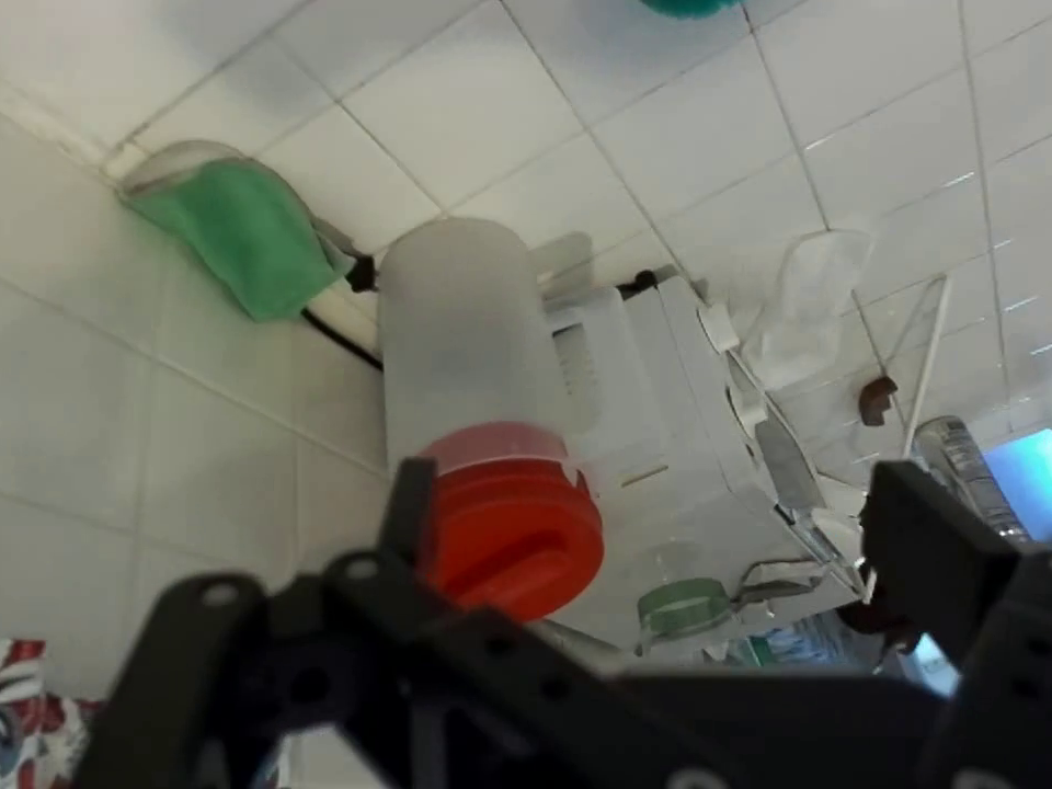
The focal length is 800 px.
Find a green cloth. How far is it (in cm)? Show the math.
Position in the image: (226, 206)
Opposite edges: (184, 173), (317, 294)
Apparent size = √((317 - 184)² + (294 - 173)²) = 180 px
Real size ≈ 10.6 cm
Depth = focal length · real size / apparent size = 800 · 10.6 / 180 = 47.1 cm
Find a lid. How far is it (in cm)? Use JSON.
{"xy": [518, 540], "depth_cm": 43.5}
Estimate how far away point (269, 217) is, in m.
0.491
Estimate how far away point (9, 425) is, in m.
0.360
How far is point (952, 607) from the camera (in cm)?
13.1
